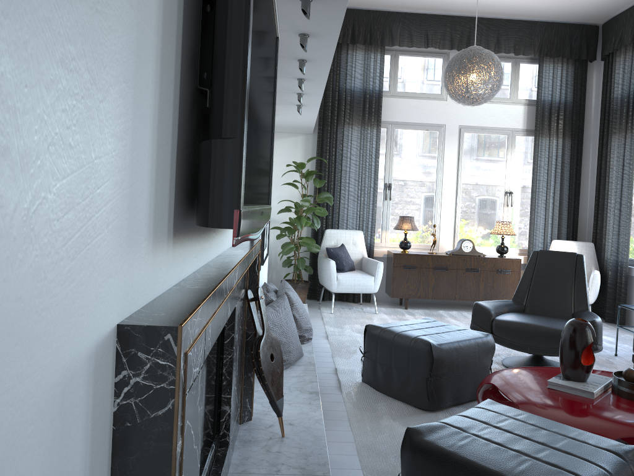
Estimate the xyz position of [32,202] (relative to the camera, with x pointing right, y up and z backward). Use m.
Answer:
(-0.23, 0.01, -0.44)

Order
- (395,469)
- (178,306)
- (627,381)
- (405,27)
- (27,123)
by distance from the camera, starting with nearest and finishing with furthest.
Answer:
(27,123) → (178,306) → (395,469) → (627,381) → (405,27)

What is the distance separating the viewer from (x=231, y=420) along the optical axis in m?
1.88

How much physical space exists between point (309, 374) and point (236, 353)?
1.16 m

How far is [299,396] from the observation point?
264 cm

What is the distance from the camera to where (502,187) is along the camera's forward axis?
21.1ft

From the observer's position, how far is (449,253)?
235 inches

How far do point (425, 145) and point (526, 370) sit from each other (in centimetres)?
396

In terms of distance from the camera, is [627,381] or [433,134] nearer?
[627,381]

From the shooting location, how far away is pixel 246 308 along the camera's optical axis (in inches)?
89.3

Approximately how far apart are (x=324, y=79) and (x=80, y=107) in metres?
3.10

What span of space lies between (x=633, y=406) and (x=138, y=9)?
8.07ft

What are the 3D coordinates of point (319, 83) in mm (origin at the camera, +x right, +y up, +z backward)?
(14, 882, -3653)

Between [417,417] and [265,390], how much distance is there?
3.55ft

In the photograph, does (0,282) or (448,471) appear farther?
(448,471)

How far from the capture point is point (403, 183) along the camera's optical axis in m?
6.37

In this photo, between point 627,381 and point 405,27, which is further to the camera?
point 405,27

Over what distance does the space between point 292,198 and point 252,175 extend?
5102 mm

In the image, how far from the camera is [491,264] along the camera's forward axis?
5.91 m

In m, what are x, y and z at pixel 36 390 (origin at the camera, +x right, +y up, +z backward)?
(-0.24, -0.15, -0.47)

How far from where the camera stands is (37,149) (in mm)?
446

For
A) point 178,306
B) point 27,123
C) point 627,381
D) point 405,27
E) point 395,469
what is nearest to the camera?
point 27,123

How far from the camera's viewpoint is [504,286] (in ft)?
19.4
